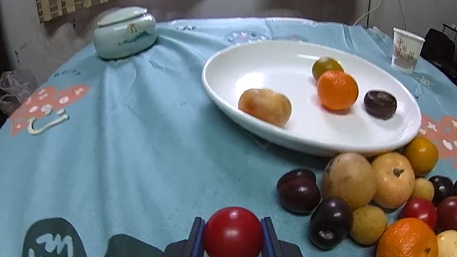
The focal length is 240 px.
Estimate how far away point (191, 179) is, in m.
0.181
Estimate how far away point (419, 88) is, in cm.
31.2
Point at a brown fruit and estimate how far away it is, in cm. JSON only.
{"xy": [264, 107], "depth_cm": 18.5}
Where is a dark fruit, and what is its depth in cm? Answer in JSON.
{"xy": [380, 104], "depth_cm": 21.9}
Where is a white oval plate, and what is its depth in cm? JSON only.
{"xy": [270, 72], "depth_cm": 30.4}
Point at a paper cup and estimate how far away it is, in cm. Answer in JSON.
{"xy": [407, 50], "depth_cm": 32.9}
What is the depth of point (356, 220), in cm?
13.6
